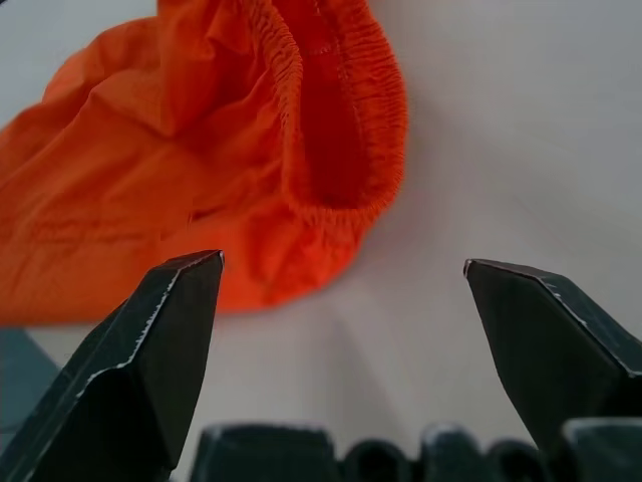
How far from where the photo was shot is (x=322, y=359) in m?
0.161

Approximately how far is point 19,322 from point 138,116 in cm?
13.7

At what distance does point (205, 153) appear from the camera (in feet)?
0.751

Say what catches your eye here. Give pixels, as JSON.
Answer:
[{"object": "shorts", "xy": [301, 131]}]

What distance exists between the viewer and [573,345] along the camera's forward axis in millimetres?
63

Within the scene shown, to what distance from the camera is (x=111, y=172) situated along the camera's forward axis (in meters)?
0.242

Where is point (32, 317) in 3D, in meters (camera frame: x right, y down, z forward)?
(-0.155, 0.042, 0.214)

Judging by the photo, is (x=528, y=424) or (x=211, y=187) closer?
(x=528, y=424)

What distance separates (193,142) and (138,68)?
0.079 meters

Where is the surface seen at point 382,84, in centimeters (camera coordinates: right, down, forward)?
(3.0, -7.0, 17.7)

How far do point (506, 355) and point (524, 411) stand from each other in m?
0.011

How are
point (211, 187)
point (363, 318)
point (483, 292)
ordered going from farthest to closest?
point (211, 187) → point (363, 318) → point (483, 292)

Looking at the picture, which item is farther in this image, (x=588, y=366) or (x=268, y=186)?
(x=268, y=186)

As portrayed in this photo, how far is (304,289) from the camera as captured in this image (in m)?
0.176

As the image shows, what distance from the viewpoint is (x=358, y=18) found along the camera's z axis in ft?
0.580

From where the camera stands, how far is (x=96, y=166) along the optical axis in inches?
9.62

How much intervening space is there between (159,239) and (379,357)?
0.133 meters

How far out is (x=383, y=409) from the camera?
143mm
